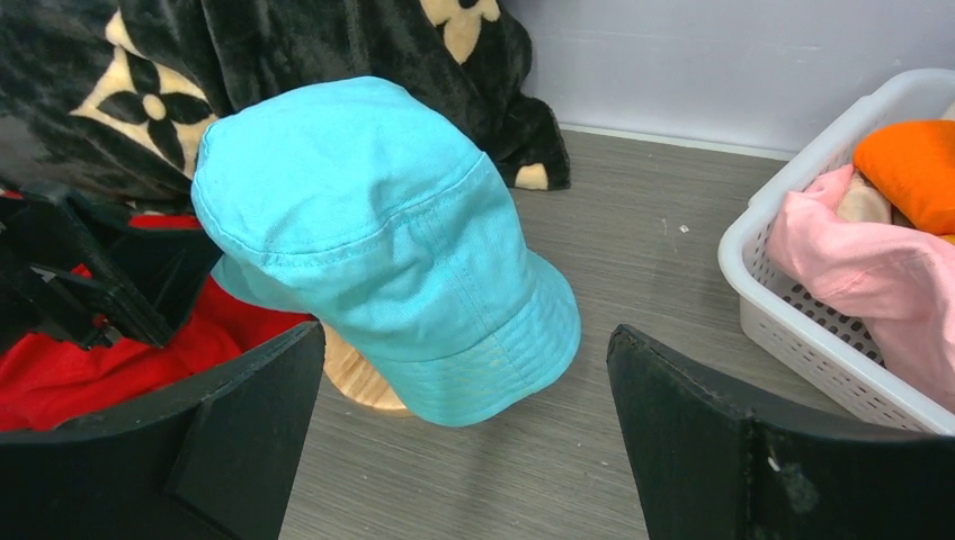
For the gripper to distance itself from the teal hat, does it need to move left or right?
right
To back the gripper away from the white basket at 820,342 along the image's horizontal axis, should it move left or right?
left
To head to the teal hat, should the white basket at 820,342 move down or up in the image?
up
